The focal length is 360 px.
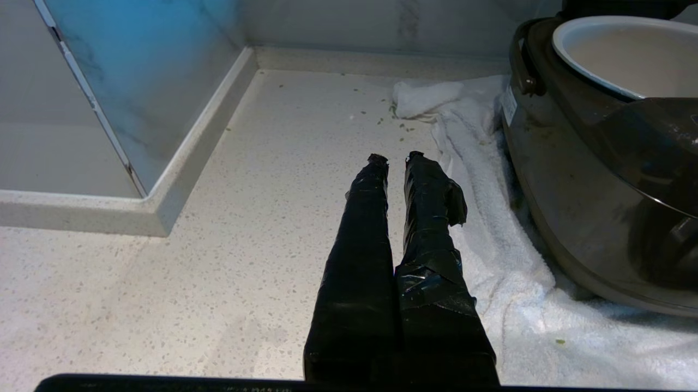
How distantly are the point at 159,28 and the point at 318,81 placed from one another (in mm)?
304

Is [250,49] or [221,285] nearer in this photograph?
[221,285]

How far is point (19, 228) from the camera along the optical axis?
385 millimetres

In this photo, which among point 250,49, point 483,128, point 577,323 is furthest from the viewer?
point 250,49

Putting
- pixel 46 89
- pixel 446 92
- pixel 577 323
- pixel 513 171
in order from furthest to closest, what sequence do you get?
1. pixel 446 92
2. pixel 513 171
3. pixel 577 323
4. pixel 46 89

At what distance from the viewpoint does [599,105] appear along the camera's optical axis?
0.931ft

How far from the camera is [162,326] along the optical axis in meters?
0.312

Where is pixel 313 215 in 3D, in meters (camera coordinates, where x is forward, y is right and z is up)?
(0.404, -0.039, -0.016)

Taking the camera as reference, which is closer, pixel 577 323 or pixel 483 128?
pixel 577 323

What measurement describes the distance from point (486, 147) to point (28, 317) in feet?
1.697

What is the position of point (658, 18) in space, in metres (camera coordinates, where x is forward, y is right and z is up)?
(0.418, 0.363, 0.214)

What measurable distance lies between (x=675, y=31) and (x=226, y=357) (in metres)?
0.571

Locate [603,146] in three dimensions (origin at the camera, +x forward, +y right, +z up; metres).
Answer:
(0.253, 0.181, 0.039)

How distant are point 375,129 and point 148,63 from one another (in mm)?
300

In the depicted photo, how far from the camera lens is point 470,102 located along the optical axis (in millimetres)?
519

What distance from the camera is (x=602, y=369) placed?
288mm

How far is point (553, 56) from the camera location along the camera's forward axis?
346 millimetres

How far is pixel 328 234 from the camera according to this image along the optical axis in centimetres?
38.6

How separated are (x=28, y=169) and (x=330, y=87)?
419mm

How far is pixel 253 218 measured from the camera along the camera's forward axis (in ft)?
1.307

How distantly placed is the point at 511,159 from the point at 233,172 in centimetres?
34.9

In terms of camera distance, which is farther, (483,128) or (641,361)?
(483,128)

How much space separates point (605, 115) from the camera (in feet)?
0.876
